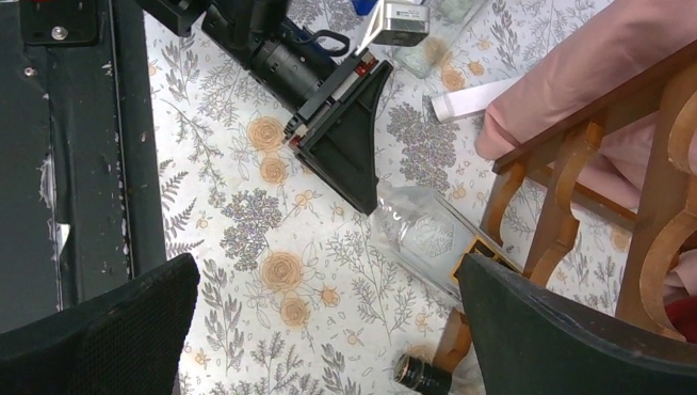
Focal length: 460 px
How far from the camera would you say the point at (27, 278) is? Answer in a sentence.
Answer: The z-distance from the camera to the point at (27, 278) is 0.40m.
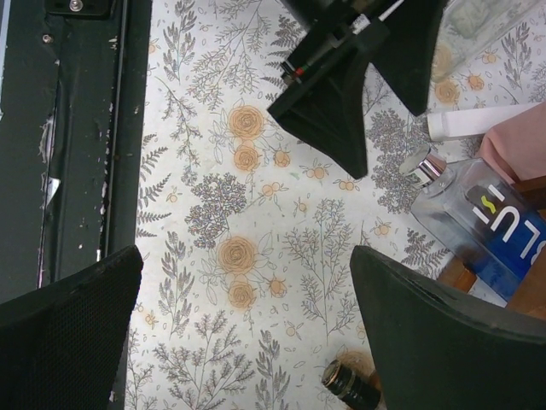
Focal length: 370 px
How far from the camera would you say the point at (320, 155) is? Answer in a sentence.
Answer: The z-distance from the camera to the point at (320, 155) is 0.42m.
